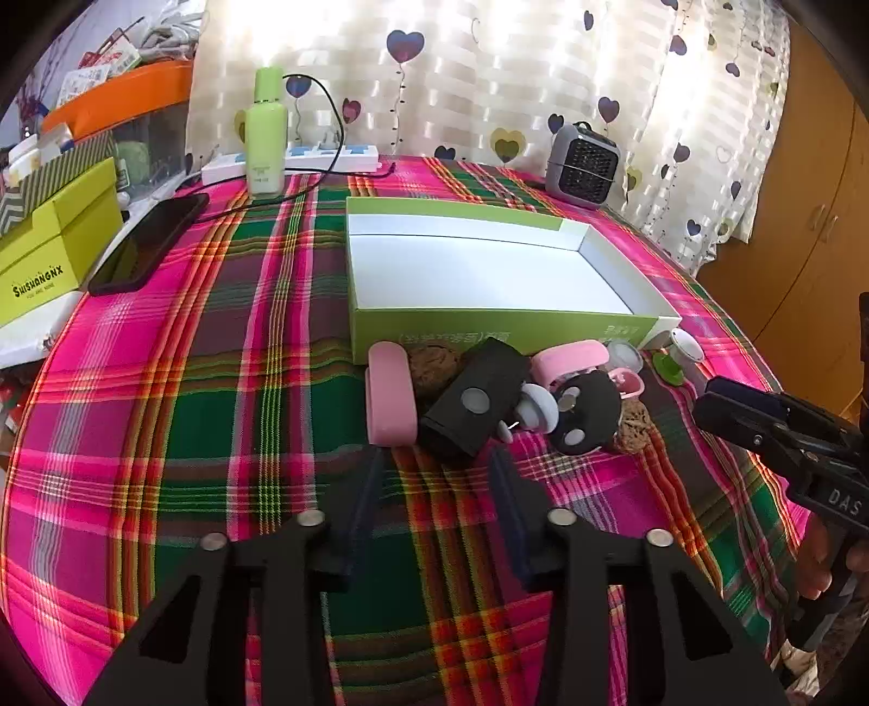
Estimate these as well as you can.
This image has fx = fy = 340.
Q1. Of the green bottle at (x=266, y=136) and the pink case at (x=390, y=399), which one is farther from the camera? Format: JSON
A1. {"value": "green bottle"}

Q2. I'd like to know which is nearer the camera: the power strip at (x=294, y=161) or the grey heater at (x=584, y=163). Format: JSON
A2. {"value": "power strip"}

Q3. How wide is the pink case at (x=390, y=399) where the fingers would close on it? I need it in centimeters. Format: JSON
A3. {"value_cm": 2.0}

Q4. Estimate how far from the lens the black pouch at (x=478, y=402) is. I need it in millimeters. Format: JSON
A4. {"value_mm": 140}

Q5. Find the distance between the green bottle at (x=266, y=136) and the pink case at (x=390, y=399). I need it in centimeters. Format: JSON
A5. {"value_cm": 31.3}

